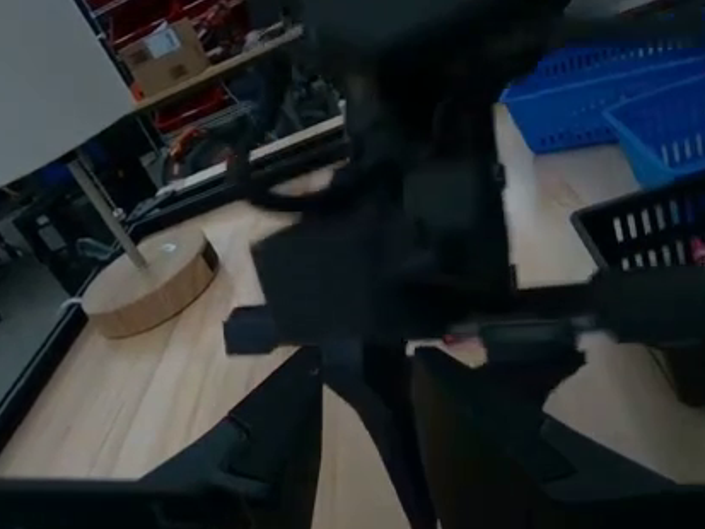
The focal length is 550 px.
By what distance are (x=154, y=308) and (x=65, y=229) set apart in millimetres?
2782

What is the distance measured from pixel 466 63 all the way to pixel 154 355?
0.386 m

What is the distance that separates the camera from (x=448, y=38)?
0.141 metres

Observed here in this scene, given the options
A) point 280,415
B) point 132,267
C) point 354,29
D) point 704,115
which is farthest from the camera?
point 132,267

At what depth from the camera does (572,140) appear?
0.472 meters

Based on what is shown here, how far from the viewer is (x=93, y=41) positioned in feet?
1.479

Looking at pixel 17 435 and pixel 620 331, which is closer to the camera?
pixel 620 331

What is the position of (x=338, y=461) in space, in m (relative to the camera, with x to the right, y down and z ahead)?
(-0.007, 0.105, 0.291)

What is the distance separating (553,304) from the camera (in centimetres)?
16.9

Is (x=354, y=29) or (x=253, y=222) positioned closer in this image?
(x=354, y=29)

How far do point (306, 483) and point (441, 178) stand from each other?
0.344 ft

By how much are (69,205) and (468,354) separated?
300.8 cm

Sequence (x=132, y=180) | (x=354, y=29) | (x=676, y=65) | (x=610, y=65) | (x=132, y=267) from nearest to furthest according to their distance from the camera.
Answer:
(x=354, y=29)
(x=676, y=65)
(x=610, y=65)
(x=132, y=267)
(x=132, y=180)

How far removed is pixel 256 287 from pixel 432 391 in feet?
1.345

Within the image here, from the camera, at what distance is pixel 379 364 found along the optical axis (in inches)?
8.17

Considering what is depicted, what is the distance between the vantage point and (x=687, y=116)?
37.5cm

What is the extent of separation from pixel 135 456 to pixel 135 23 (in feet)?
12.151

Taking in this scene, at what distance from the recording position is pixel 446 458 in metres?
0.086

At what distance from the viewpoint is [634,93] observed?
1.414 feet

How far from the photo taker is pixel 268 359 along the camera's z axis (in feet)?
1.287

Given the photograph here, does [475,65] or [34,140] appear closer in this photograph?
[475,65]

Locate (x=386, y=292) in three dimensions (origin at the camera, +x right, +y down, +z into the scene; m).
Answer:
(0.009, 0.007, 0.147)

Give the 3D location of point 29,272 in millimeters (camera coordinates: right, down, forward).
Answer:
(-2267, 53, 3751)
